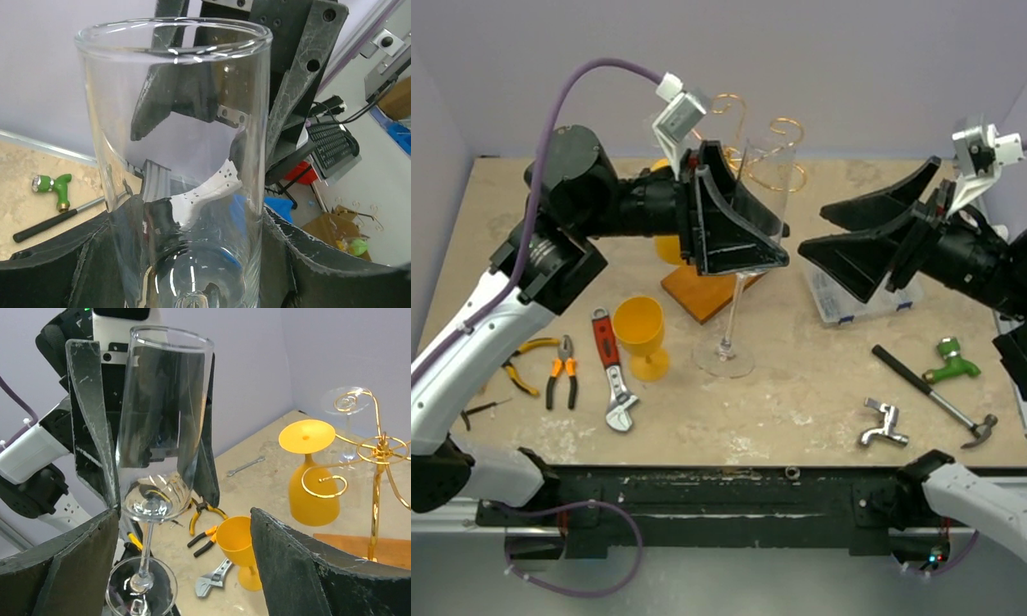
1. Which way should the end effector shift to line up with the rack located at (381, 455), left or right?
right
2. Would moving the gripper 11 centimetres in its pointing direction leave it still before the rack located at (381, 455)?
yes
